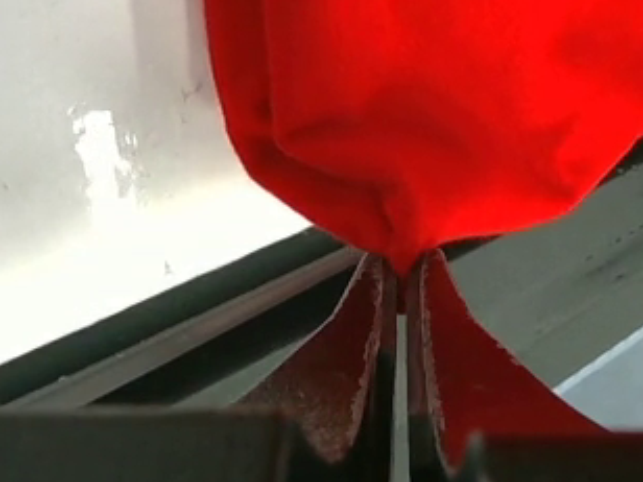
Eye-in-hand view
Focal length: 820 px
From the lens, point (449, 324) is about 106mm away.
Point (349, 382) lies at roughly 89mm from the camera.
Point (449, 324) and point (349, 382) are 22mm apart.
